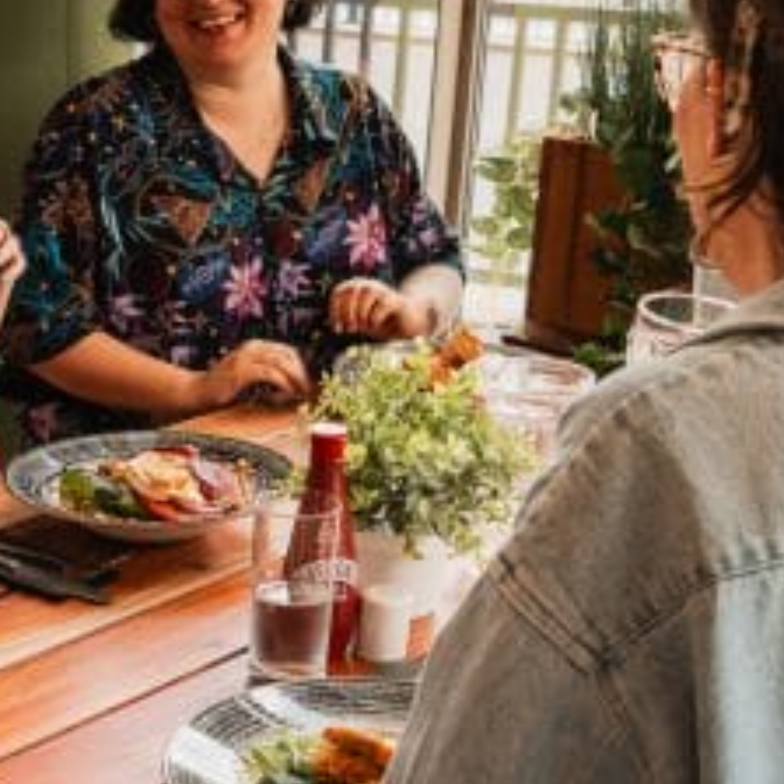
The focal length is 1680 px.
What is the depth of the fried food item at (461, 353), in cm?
206.5
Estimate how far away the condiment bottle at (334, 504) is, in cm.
144.3
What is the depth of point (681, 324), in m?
1.912
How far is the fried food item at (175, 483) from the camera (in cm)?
176.6
